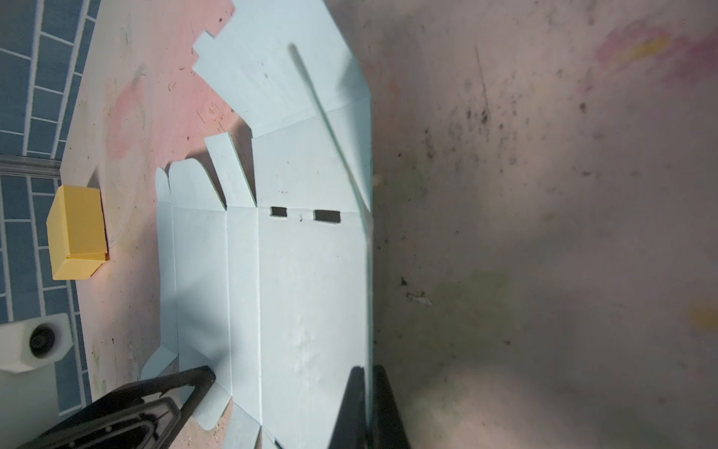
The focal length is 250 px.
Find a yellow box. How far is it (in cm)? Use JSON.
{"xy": [76, 220], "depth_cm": 37.5}
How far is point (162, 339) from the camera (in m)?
0.284
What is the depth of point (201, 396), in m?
0.213
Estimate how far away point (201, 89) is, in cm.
21.4
